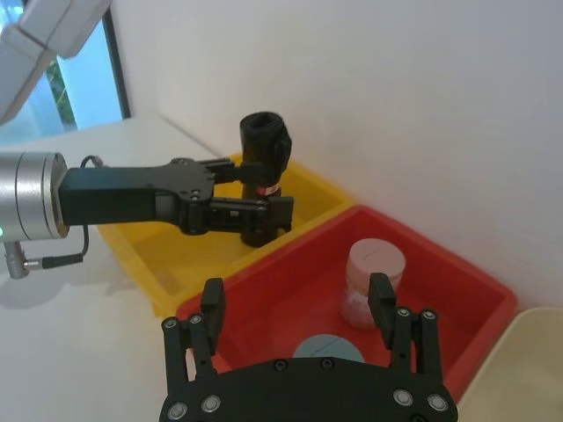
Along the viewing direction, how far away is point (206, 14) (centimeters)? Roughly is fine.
49 cm from the camera.
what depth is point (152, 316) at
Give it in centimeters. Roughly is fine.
Somewhere near 34 cm.
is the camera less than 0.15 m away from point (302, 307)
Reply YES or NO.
NO
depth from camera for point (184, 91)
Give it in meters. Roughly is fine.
That's 0.63 m.
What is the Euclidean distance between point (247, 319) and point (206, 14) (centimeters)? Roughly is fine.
Looks like 43 cm.
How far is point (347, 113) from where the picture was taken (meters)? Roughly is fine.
Its depth is about 0.38 m.
